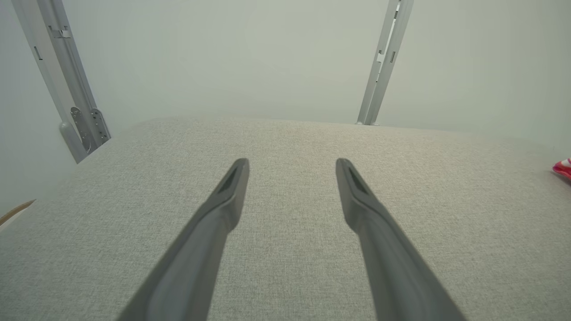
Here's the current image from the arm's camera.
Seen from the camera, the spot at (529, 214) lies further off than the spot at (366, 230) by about 0.213 metres.
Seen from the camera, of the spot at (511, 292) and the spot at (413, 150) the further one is the spot at (413, 150).
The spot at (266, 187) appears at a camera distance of 0.293 metres.
